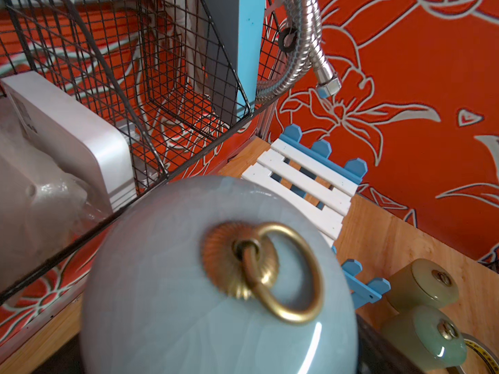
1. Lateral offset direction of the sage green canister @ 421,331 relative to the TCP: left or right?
Right
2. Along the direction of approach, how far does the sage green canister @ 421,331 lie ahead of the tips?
Around 16.3cm
